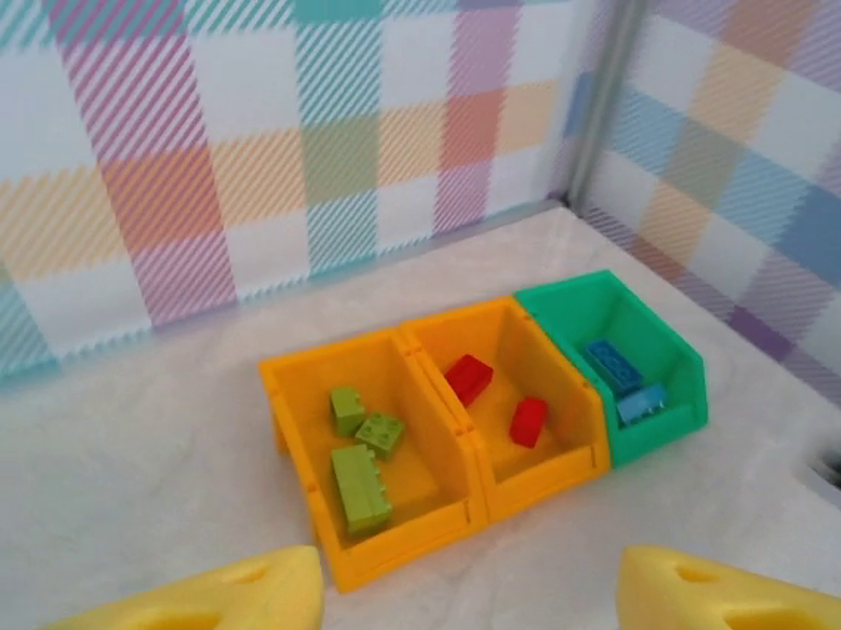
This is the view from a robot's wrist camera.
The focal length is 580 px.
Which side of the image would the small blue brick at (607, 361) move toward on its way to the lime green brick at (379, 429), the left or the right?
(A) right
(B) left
B

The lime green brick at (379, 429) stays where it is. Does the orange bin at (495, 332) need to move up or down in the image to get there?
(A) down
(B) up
A

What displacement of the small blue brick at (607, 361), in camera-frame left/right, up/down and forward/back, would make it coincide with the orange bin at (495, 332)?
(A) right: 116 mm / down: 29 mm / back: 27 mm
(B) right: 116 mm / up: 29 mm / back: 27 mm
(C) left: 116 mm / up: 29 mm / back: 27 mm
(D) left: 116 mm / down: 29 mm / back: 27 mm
C

